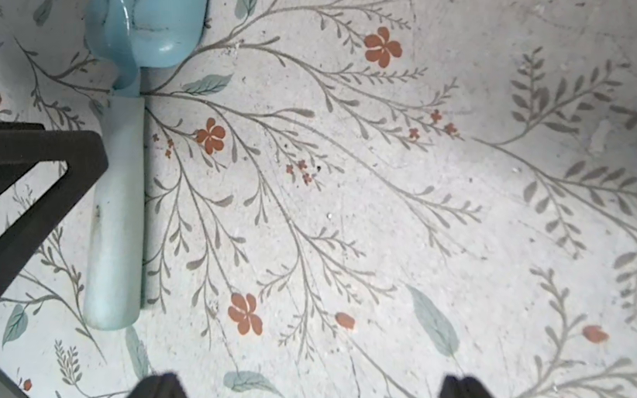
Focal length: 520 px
* **measured depth of the point at (232,29):** 22cm.
* **true distance the point at (232,29) to the point at (597,2):** 14cm.
* **the point at (568,18) distance from viewpoint:** 16cm.
* **the point at (273,246) / the point at (574,344) distance:** 12cm.
* **camera distance difference the point at (273,246) vs the point at (563,390):** 5cm.
* **sensor-to-point at (294,205) distance:** 22cm.
* **the point at (597,2) distance from viewpoint:** 16cm.
* **the point at (574,344) depth:** 18cm.
